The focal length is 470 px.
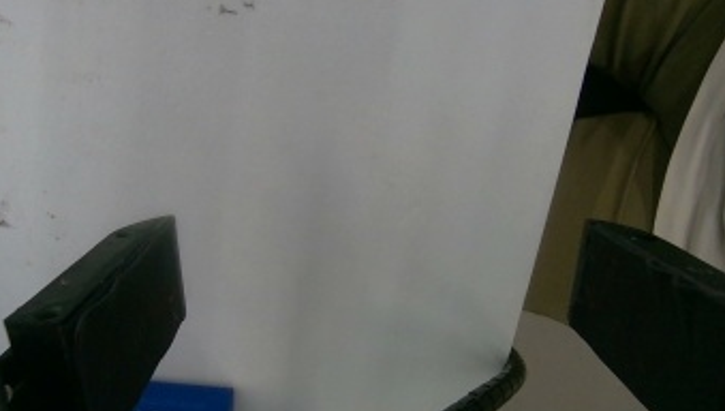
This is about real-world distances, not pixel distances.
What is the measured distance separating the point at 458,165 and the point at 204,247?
0.127 metres

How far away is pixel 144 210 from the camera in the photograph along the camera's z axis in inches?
8.30

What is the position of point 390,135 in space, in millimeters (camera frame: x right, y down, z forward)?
(12, -32, 215)

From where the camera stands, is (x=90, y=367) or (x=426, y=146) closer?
(x=90, y=367)

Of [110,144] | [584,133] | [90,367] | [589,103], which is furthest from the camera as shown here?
[589,103]

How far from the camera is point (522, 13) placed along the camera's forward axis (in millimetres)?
210

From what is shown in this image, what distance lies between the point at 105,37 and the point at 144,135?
0.145 feet

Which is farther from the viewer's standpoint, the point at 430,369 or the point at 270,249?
the point at 430,369

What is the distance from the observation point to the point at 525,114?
220 millimetres

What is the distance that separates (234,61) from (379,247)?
109mm

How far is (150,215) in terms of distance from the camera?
21.2 centimetres

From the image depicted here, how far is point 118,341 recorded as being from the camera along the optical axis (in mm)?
67

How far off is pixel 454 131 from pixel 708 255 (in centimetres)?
22.4

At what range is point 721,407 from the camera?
6.7 cm

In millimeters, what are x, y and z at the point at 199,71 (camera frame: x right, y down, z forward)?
(-72, -59, 200)

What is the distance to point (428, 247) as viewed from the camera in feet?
0.753

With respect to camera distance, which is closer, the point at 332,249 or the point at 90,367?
the point at 90,367

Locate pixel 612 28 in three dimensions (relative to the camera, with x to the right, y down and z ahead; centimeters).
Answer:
(18.2, -12.9, 35.2)

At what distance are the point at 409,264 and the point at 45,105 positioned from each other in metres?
0.182

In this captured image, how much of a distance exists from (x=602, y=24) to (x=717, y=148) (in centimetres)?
11.6

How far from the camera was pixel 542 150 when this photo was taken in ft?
0.737

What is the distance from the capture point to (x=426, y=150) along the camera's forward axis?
0.219m

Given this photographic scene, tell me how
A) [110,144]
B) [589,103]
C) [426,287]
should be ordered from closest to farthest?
[110,144] < [426,287] < [589,103]
